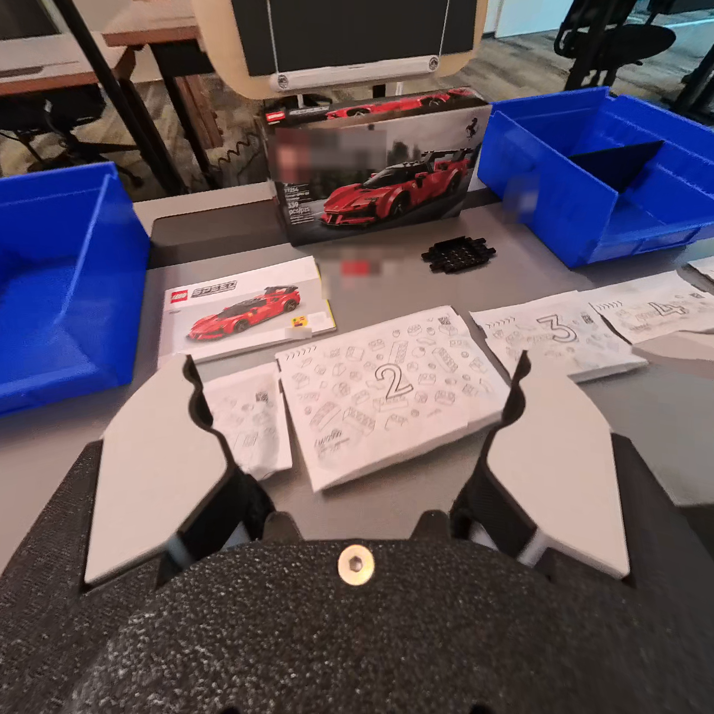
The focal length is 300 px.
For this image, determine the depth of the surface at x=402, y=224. 0.450 metres
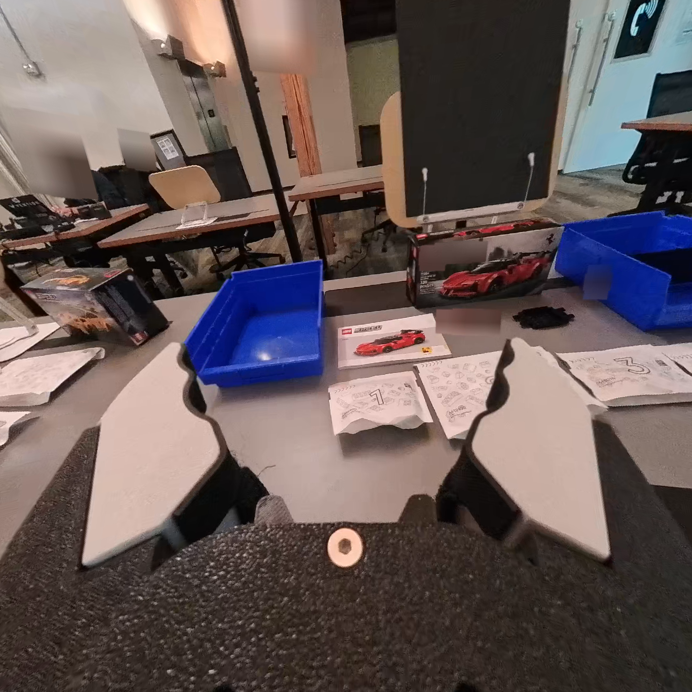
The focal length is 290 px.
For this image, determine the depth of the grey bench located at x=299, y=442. 0.399 metres
